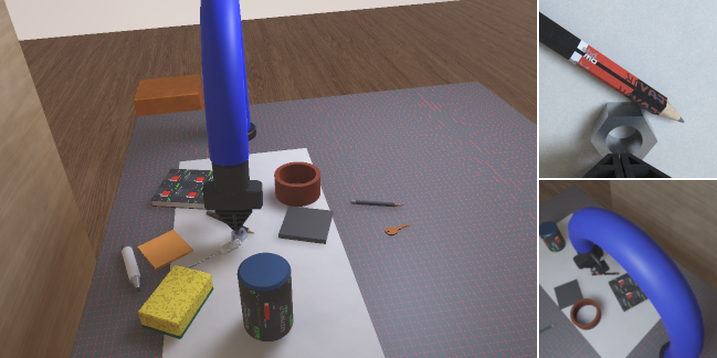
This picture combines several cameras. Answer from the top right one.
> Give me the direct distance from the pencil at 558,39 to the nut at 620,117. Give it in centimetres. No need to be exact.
4cm
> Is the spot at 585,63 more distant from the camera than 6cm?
Yes
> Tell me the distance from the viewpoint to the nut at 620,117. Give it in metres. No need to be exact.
0.10m
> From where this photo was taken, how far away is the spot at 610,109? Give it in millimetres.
102mm
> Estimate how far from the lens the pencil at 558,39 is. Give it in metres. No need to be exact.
0.09m
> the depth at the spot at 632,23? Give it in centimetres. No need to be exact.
10cm
